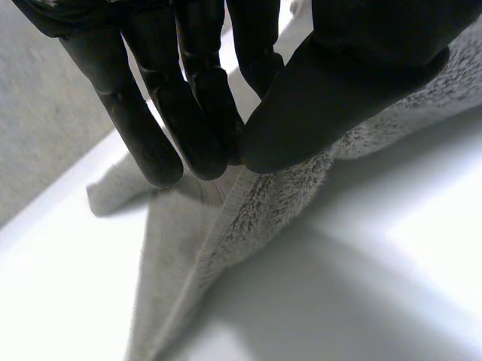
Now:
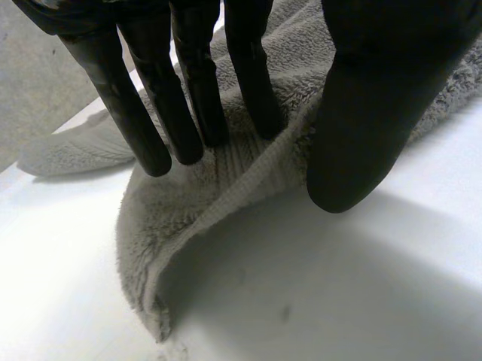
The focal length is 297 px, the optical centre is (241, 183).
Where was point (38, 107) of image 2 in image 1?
[44, 158]
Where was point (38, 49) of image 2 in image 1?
[43, 110]
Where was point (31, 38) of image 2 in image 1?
[38, 102]
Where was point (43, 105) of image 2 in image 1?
[49, 156]
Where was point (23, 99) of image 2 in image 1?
[32, 153]
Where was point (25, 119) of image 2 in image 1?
[34, 169]
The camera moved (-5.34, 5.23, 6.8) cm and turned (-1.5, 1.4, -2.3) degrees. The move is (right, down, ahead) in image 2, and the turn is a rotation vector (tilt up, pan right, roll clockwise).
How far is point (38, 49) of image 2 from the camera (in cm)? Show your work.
Same point in image 1: (43, 110)
Lens distortion: small
Corrected for the turn = (43, 110) rotated by (1.5, -1.4, 2.3) degrees = (34, 92)
Disparity in y = 92 - 49 = 43 px
Pixels from centre = 92 - 183 = -91 px
Depth = (focal length · move down - pixels from centre · move ahead) / disparity = (297 · 5.23 - (-91) · 6.8) / 43 = (1553.31 - (-618.8)) / 43 = 2172.11 / 43 = 50.5 cm
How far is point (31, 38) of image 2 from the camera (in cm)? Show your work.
Same point in image 1: (38, 102)
Lens distortion: small
Corrected for the turn = (38, 102) rotated by (1.5, -1.4, 2.3) degrees = (29, 84)
Disparity in y = 84 - 38 = 46 px
Pixels from centre = 84 - 183 = -99 px
Depth = (focal length · move down - pixels from centre · move ahead) / disparity = (297 · 5.23 - (-99) · 6.8) / 46 = (1553.31 - (-673.2)) / 46 = 2226.51 / 46 = 48.4 cm
